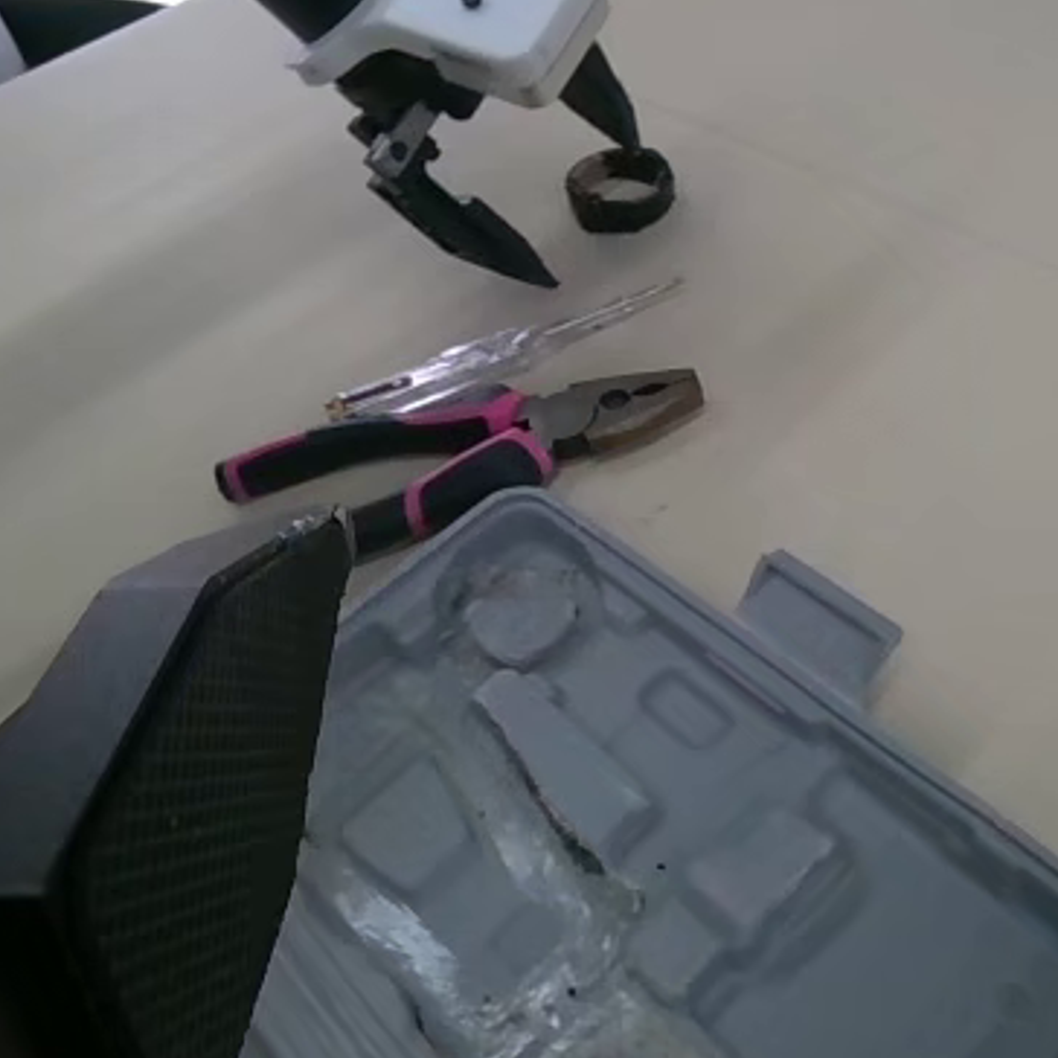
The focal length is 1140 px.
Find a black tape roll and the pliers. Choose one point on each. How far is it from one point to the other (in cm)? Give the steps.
Black tape roll: at (617, 190), depth ~ 43.8 cm
Pliers: at (510, 440), depth ~ 33.4 cm
Offset across the image ~ 10.0 cm
Depth offset = 43.8 - 33.4 = 10.4 cm
Total distance = sqrt(offset across the image**2 + depth offset**2) = sqrt(10.0**2 + 10.4**2) = 14.4 cm
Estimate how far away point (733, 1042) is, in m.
0.217
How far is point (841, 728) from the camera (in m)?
0.254
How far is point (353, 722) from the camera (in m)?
0.285
